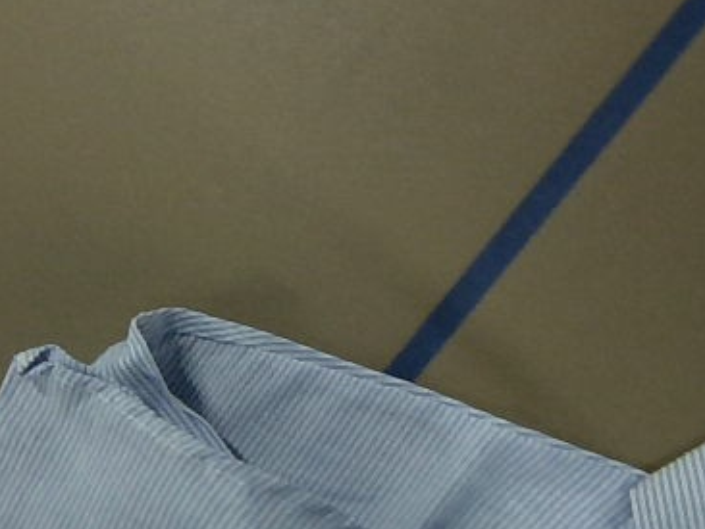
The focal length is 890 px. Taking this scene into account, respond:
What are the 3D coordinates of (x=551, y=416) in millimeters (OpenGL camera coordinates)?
(61, -47, -274)

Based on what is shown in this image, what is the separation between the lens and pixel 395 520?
0.27m

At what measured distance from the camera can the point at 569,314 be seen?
0.28 metres

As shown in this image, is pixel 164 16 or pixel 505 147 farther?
pixel 164 16

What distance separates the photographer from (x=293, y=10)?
0.30 meters

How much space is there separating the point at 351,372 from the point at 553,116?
0.10 m

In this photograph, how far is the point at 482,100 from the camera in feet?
0.95

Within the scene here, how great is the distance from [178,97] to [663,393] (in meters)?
0.19

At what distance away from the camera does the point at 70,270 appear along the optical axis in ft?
1.02

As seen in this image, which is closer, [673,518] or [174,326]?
[673,518]

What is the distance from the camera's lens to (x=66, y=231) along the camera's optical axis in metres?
0.31

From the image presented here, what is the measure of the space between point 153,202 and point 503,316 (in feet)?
0.41

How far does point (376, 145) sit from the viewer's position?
293 mm

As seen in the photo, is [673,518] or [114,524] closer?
[673,518]

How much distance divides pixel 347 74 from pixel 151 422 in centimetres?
13.3

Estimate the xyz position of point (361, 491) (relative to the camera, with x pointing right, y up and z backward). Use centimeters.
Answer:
(0.3, -7.1, -27.3)

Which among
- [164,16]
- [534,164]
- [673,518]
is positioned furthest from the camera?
[164,16]

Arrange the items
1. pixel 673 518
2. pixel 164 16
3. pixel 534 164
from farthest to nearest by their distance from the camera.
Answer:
pixel 164 16, pixel 534 164, pixel 673 518

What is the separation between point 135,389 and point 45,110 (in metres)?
0.11

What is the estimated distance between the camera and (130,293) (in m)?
0.30

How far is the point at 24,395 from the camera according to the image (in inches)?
12.14

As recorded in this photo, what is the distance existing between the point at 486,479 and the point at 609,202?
0.305ft

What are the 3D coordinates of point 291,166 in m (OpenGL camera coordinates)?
(-0.020, 0.033, -0.299)
